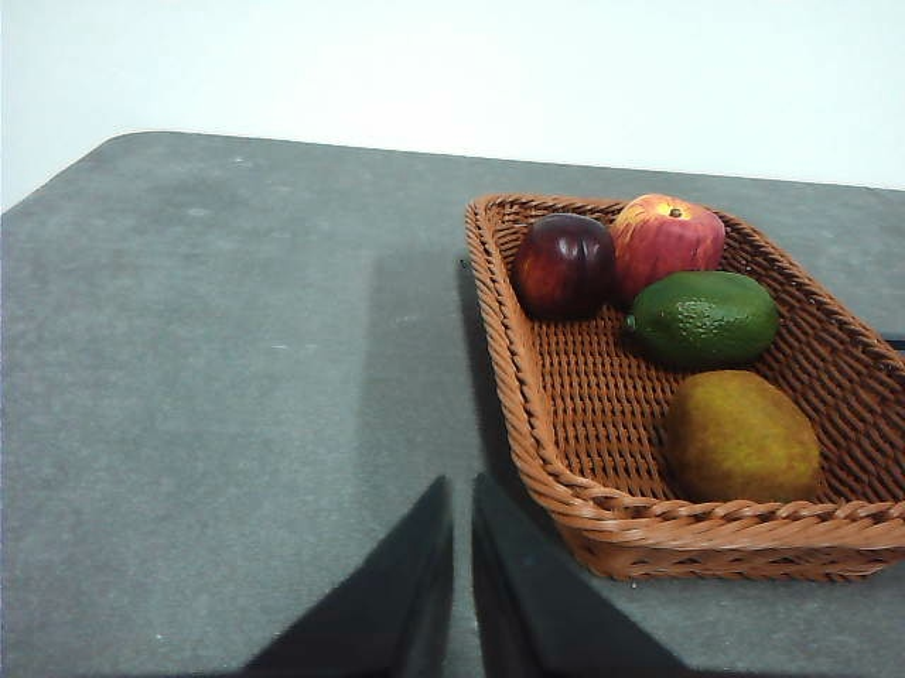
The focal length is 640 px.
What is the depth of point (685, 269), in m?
0.376
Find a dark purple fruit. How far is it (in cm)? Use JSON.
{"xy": [562, 263], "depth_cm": 37.0}
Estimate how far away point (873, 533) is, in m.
0.207
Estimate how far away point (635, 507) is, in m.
0.202
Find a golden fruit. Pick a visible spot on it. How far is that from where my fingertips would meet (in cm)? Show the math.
Where the fingertips would meet: at (468, 493), depth ≈ 12.3 cm
Golden fruit: at (744, 437), depth ≈ 25.3 cm
Ahead = object depth - fingertip depth = 25.3 - 12.3 = 13.0 cm
Right of the fingertips ≈ 10.9 cm
Down from the fingertips ≈ 0.9 cm
Total distance = √(ahead² + right² + down²) = √(13.0² + 10.9² + 0.9²) = 17.0 cm
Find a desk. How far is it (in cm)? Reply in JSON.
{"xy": [212, 353], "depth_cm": 35.1}
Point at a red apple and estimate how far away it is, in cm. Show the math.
Position in the image: (666, 243)
Edges: (613, 255), (719, 218)
Apparent size = √((719 - 613)² + (255 - 218)²) = 112 px
Physical size ≈ 6.6 cm
Distance = focal length × physical size / apparent size = 640 × 6.6 / 112 = 37.7 cm
